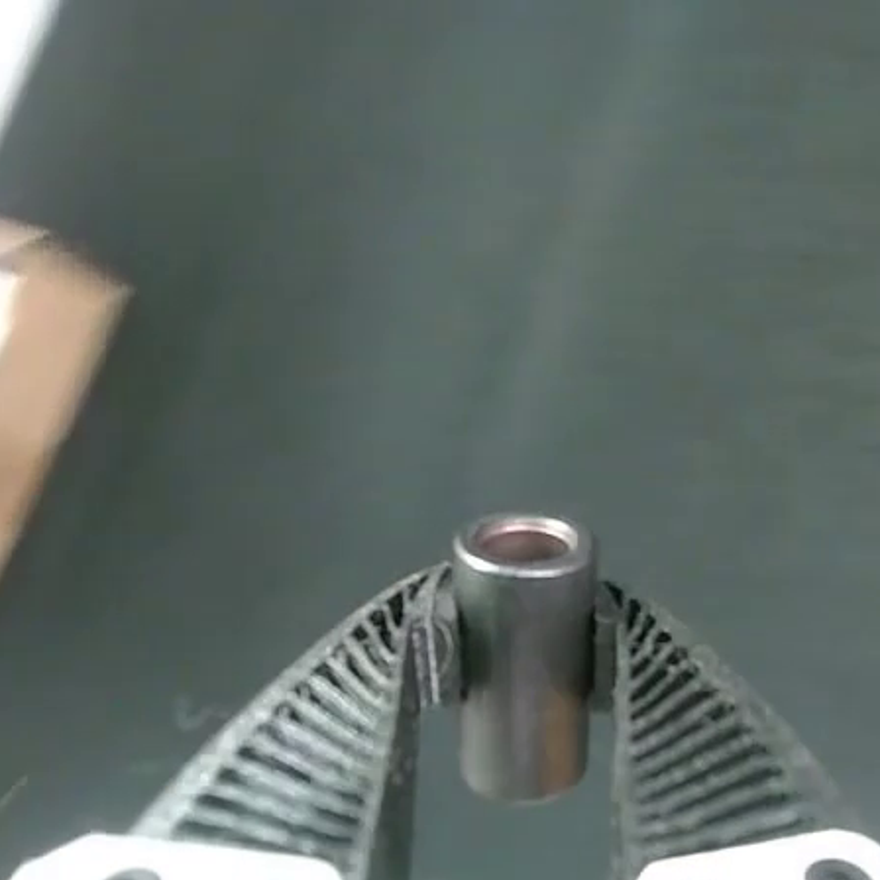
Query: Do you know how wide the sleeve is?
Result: 1.8 cm.
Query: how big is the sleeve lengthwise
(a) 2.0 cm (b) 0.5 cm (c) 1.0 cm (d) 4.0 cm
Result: d
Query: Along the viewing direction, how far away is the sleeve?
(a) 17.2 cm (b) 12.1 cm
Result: b
